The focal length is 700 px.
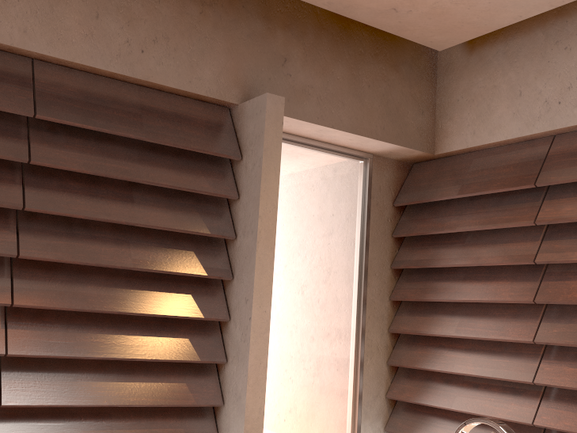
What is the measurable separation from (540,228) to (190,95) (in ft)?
6.07

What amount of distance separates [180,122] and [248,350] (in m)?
1.08

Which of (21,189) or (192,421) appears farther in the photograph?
(192,421)

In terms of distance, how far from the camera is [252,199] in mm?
3204

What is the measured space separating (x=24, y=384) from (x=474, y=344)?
2.29 m

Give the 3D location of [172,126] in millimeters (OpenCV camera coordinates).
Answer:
(-528, -412, 3178)

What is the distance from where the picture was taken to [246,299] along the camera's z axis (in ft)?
10.3

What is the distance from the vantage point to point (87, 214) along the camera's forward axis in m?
2.85

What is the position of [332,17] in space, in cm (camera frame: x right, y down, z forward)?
(23, -108, 383)

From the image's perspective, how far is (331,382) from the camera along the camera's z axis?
3.97m

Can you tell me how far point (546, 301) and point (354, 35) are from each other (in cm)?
172

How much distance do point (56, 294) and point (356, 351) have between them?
1.92 metres

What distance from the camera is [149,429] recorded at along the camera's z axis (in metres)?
2.98

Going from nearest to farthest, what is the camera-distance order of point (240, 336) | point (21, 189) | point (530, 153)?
point (21, 189) → point (240, 336) → point (530, 153)

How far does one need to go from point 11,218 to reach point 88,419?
0.88m

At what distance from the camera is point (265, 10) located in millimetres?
3570

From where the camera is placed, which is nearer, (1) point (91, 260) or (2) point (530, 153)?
(1) point (91, 260)

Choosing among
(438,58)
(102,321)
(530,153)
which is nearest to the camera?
(102,321)

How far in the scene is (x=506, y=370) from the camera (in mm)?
3525

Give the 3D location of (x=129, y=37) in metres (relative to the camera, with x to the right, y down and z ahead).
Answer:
(-0.72, -0.81, 3.12)

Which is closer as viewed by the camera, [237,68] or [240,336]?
[240,336]

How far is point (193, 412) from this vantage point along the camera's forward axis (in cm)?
315

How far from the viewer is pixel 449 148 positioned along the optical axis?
4106mm
